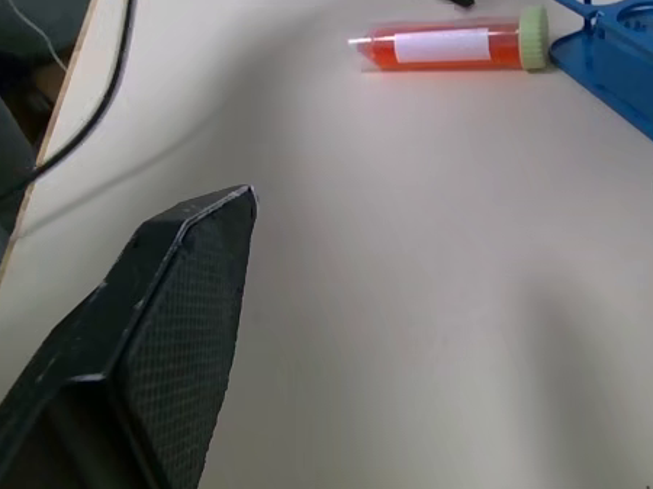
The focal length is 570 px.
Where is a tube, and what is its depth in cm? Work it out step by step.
Location: (444, 48)
Edges: (350, 39), (549, 39)
Apparent size = 549 − 350 = 199 px
Physical size ≈ 11.4 cm
Depth = focal length × physical size ÷ apparent size = 570 × 11.4 ÷ 199 = 32.7 cm
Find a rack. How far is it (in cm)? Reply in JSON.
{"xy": [639, 35], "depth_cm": 24.4}
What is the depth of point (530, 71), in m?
0.31
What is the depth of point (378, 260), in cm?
22.8
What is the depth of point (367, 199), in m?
0.26
